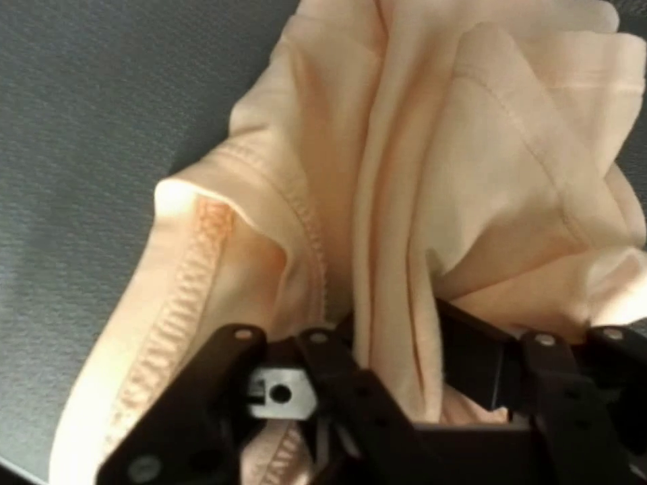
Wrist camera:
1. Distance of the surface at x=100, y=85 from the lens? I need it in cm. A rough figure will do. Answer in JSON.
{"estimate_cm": 18}
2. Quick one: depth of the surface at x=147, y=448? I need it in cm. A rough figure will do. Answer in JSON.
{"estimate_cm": 9}
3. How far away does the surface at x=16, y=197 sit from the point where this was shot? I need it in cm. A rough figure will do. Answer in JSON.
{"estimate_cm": 18}
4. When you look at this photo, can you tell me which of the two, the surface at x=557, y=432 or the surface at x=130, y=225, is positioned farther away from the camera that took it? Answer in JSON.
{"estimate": "surface at x=130, y=225"}
